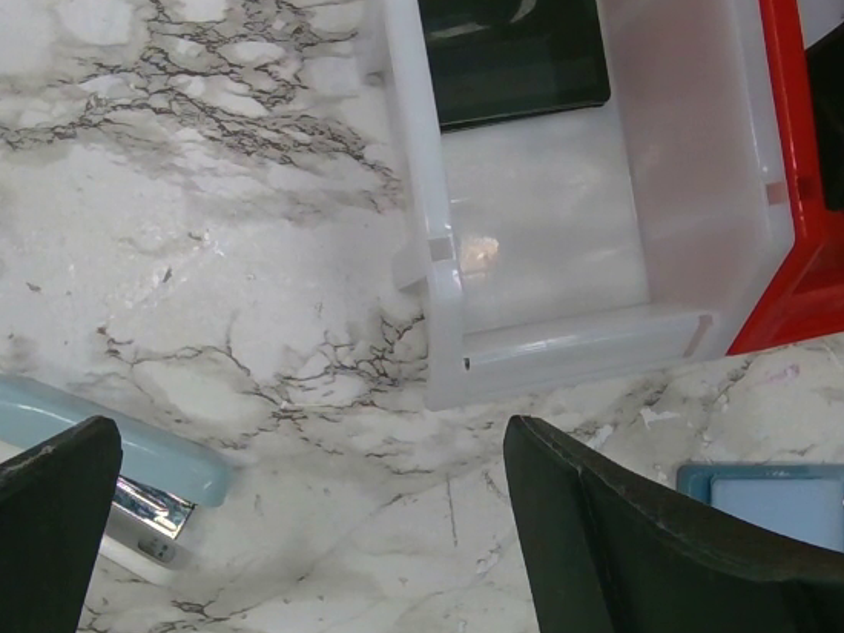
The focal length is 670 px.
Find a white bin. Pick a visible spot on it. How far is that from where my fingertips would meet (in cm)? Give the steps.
Where the fingertips would meet: at (314, 431), depth ≈ 14.9 cm
White bin: at (596, 251), depth ≈ 28.7 cm
Forward = object depth − fingertip depth = 28.7 − 14.9 = 13.8 cm
Right of the fingertips ≈ 11.5 cm
Down from the fingertips ≈ -6.0 cm
Total distance = √(forward² + right² + down²) = √(13.8² + 11.5² + (-6.0)²) = 18.9 cm
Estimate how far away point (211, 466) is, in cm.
25.7
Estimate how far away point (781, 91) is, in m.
0.210
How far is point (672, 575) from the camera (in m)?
0.077
